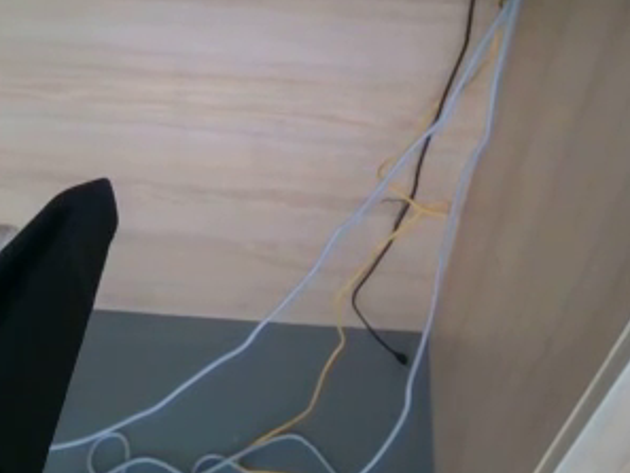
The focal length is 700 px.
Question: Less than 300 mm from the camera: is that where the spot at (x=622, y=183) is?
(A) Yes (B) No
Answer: B

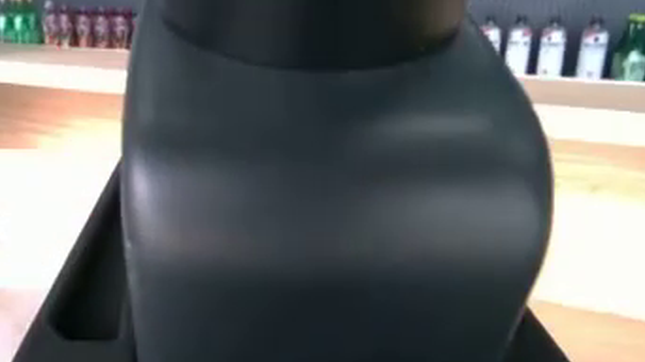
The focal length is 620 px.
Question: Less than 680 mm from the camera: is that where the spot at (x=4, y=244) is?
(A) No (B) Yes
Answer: B

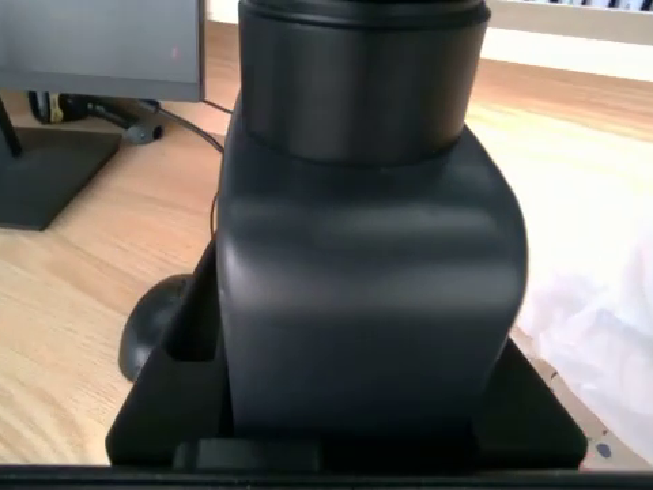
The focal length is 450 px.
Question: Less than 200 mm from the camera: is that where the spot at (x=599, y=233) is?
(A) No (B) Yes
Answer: A

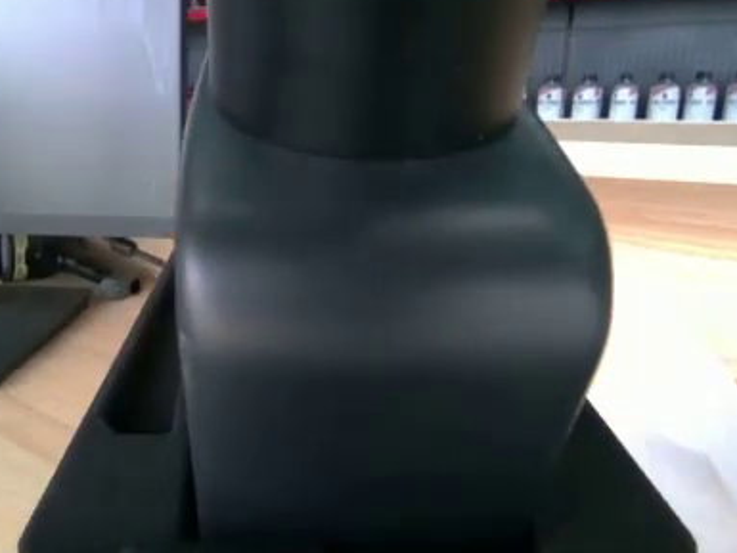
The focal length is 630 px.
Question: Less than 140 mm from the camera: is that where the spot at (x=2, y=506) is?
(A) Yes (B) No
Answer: B

